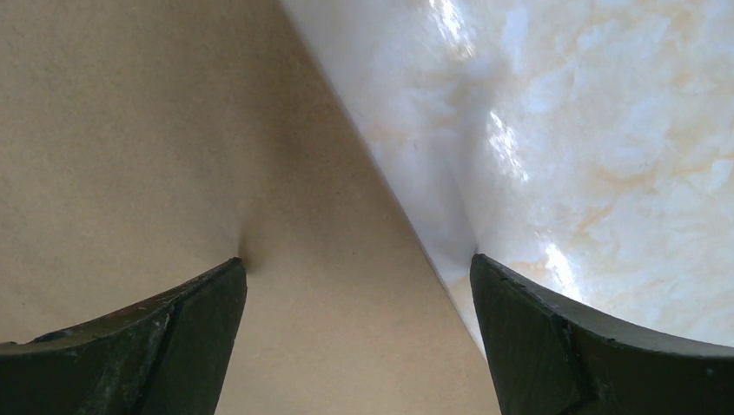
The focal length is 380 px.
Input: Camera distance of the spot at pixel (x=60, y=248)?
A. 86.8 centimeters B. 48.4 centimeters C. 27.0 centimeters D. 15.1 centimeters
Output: D
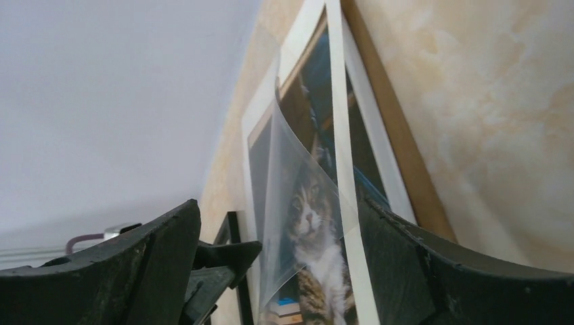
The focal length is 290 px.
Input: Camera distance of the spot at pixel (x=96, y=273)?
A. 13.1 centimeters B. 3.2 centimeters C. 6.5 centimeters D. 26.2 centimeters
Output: C
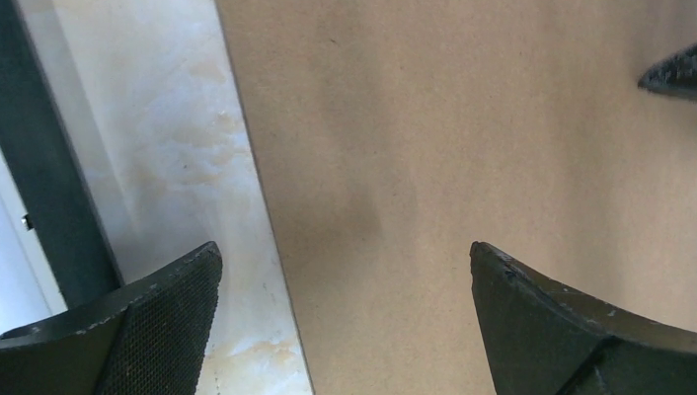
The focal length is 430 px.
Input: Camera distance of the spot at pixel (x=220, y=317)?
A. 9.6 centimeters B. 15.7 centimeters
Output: B
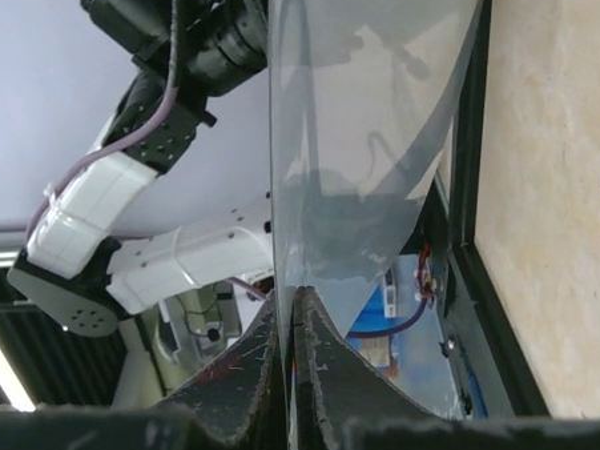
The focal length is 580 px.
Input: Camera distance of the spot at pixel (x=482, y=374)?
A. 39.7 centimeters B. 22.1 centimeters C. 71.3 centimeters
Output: A
